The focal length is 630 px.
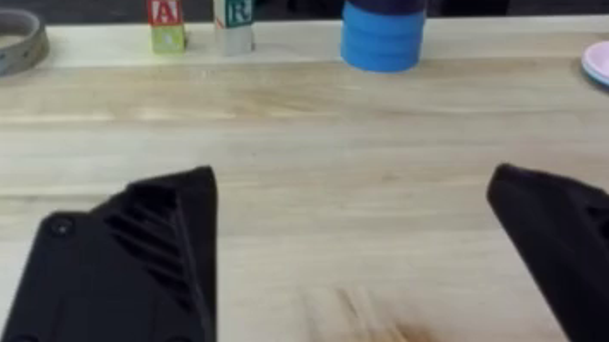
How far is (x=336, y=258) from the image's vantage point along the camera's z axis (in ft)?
1.33

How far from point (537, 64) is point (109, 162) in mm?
405

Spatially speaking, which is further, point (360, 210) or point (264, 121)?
point (264, 121)

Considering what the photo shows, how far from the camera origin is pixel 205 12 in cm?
262.3

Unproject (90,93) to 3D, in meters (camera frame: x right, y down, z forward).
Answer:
(-0.188, -0.068, 0.529)

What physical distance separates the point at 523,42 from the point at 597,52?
67 mm

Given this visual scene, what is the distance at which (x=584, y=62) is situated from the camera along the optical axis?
0.60m

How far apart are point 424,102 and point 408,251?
18.1 cm

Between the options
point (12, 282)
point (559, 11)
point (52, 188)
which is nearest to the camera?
point (12, 282)

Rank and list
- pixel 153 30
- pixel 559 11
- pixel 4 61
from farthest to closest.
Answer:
pixel 559 11 > pixel 153 30 > pixel 4 61

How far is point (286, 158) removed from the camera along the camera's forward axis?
479mm

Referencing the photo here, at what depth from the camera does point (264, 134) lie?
0.50 meters

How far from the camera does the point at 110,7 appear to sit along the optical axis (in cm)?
267.8

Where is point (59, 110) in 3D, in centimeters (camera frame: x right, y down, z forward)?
(-20.8, -5.1, 50.7)

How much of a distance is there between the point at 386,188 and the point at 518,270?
3.97 inches

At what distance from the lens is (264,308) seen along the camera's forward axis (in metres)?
0.37

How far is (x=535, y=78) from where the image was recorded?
23.49 inches

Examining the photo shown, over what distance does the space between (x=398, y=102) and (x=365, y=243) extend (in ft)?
0.57

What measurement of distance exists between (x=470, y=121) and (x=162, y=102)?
256mm

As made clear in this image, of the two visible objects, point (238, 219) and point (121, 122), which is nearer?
point (238, 219)

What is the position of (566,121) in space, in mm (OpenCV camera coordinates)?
(210, -41, 544)

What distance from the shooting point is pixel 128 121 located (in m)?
0.50

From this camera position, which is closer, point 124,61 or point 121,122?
point 121,122
